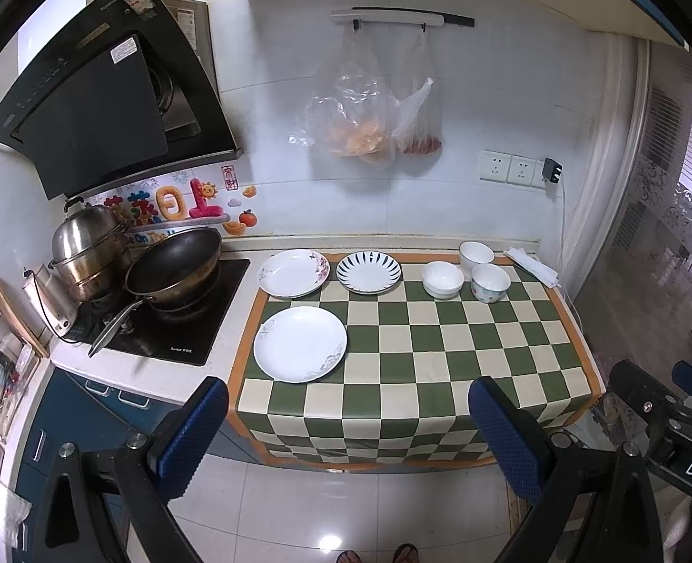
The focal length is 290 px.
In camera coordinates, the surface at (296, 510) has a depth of 913 millimeters.
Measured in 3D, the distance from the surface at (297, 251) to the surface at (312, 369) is 397 millimeters.
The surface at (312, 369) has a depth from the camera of 593 millimeters.
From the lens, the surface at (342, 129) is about 561 millimeters away.
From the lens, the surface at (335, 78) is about 493 millimeters away.
